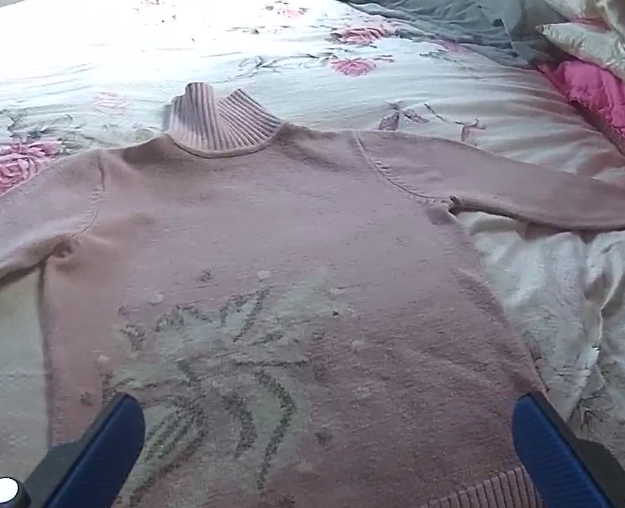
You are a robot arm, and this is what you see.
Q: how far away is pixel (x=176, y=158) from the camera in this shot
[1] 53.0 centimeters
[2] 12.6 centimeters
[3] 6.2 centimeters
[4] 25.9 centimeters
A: [1]
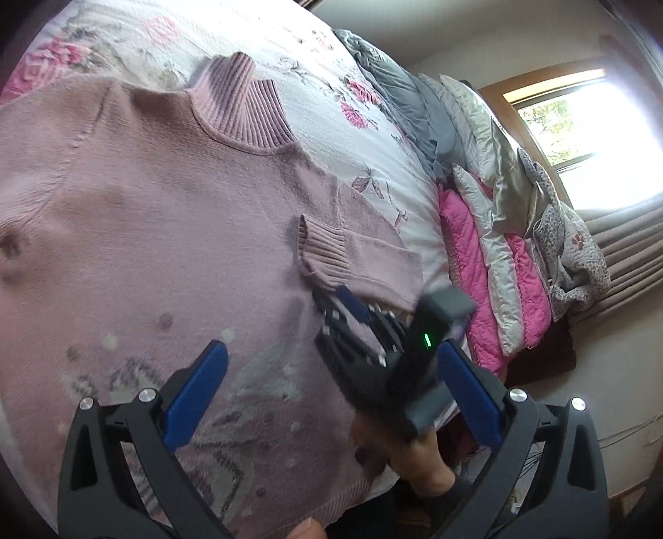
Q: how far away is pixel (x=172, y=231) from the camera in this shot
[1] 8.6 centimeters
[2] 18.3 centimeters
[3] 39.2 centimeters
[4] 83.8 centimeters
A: [2]
